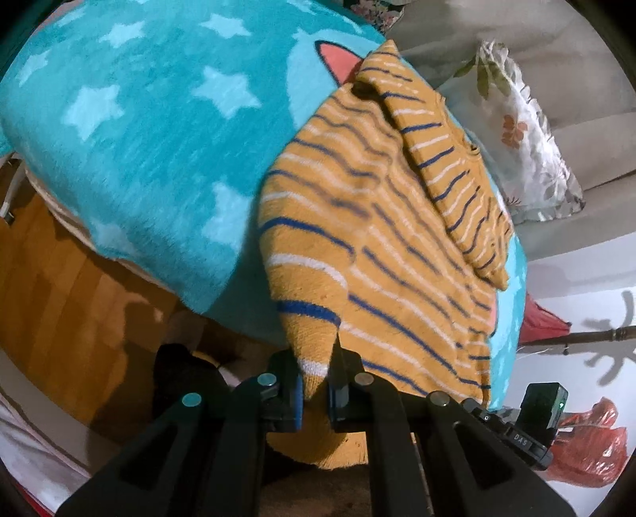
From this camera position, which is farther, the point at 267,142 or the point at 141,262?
the point at 267,142

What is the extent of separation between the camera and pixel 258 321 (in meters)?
0.145

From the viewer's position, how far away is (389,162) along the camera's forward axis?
0.676 ft

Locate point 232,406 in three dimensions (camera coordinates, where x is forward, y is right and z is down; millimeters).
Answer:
(63, -25, 44)

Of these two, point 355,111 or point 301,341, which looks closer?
point 301,341

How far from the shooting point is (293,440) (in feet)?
0.317

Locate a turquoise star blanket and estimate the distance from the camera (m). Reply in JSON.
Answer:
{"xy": [139, 139], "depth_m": 0.112}

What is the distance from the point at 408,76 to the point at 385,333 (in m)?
0.346

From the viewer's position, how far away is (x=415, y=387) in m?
0.208

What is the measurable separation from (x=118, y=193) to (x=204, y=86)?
0.342 feet

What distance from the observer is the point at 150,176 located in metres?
0.116

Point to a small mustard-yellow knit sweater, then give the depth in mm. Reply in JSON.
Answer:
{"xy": [382, 239], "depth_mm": 200}

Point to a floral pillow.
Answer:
(517, 139)

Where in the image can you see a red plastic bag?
(592,446)

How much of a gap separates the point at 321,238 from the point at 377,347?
106 mm

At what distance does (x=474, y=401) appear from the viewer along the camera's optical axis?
22.1cm

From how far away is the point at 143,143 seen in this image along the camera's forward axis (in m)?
0.113

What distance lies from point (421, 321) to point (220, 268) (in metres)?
0.189

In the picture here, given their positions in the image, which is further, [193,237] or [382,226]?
[382,226]

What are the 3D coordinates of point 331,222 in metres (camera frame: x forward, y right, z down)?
(0.147, 0.010, -0.026)

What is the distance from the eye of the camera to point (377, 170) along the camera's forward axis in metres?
0.188
